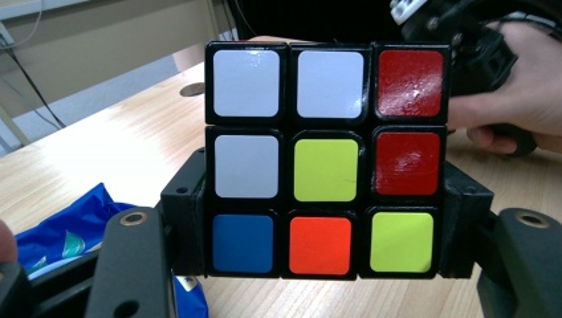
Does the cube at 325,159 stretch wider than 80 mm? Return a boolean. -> False
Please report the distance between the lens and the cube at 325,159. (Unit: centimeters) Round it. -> 8 cm.
